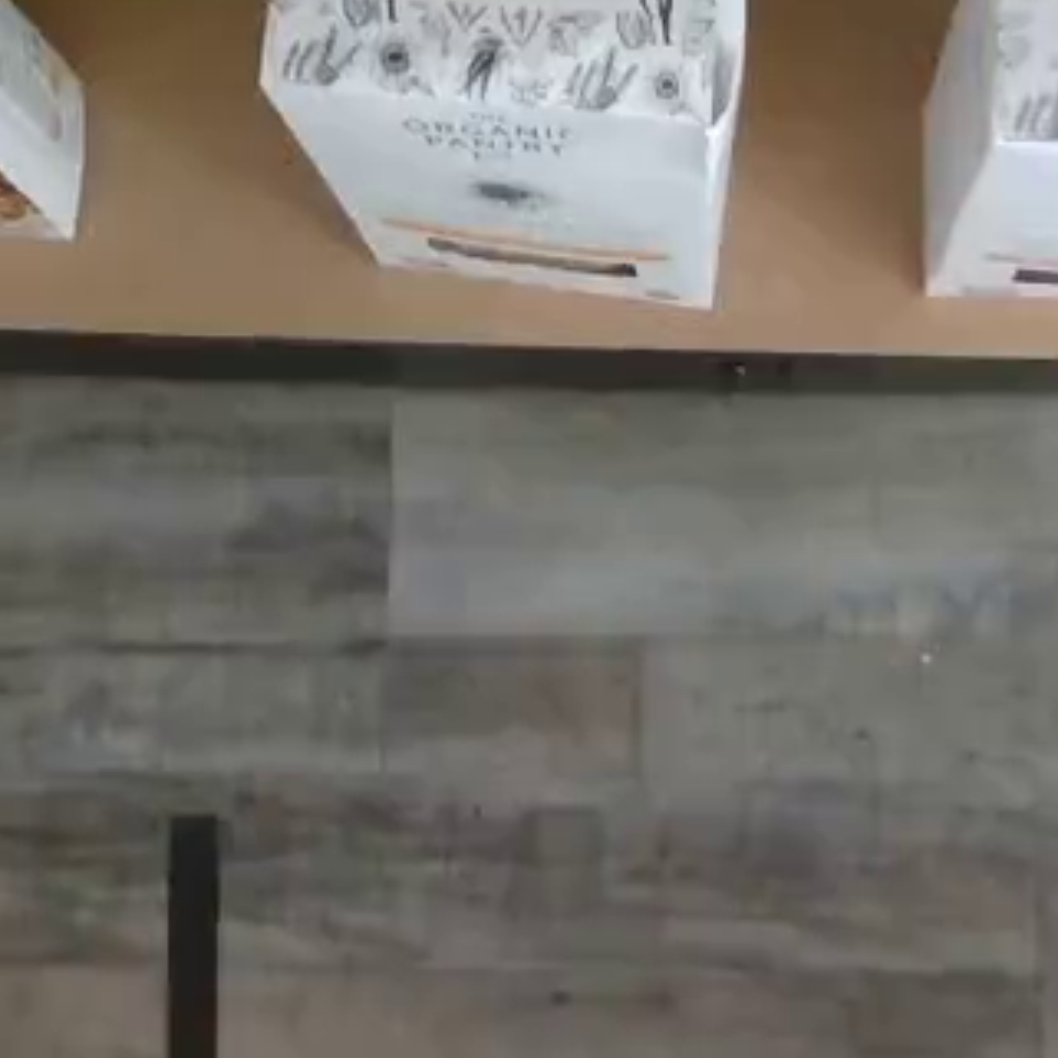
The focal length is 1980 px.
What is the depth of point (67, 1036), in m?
0.747
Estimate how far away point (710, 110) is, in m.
0.513
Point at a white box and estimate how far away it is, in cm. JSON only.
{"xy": [502, 60], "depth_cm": 51.4}
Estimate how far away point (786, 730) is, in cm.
74.7
